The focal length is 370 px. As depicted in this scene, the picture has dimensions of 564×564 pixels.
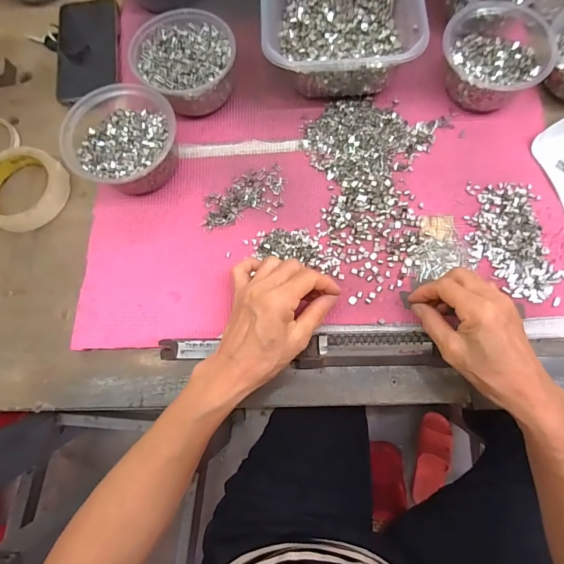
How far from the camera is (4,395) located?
400 millimetres

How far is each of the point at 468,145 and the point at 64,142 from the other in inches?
17.21

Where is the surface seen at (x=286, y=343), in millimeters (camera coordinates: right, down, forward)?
(5, 52, 315)

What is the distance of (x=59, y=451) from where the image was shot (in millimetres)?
960

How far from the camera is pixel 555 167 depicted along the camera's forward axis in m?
0.387

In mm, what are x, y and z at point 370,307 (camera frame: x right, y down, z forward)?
(92, 26, 372)

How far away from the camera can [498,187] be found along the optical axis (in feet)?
1.273

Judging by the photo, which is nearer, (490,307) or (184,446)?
(490,307)

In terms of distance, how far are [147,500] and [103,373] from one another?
5.62 inches

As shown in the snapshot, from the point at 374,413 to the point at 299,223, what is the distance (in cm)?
79.3

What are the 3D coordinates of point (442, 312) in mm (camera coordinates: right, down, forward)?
(155, 29, 341)

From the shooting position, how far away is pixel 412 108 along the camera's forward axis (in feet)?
1.408

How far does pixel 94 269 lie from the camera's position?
0.413m

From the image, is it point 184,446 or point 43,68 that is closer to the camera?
point 184,446

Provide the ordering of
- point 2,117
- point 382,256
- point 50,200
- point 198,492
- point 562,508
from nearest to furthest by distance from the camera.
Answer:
1. point 562,508
2. point 382,256
3. point 50,200
4. point 2,117
5. point 198,492

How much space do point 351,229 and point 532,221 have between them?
0.633 feet

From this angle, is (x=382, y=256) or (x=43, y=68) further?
(x=43, y=68)

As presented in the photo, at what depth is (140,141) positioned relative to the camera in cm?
42.5

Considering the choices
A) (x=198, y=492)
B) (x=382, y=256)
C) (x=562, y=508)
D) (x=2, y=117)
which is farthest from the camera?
(x=198, y=492)

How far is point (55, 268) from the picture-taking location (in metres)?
0.435

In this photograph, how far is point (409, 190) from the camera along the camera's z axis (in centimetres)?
40.0

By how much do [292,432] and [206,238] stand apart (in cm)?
33.8

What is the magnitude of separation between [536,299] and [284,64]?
0.359 m
